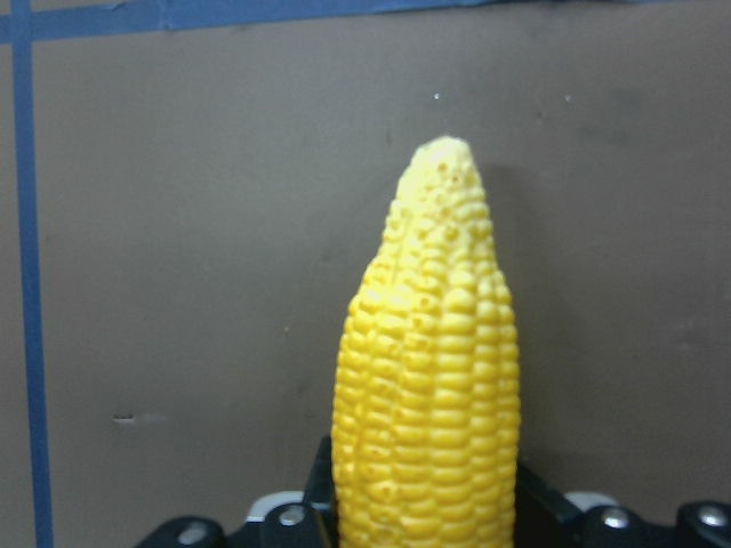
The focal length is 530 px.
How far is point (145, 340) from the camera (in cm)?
18.4
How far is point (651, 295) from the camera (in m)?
0.127
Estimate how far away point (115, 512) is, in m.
0.199
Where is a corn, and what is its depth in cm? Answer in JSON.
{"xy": [427, 404], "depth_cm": 10.4}
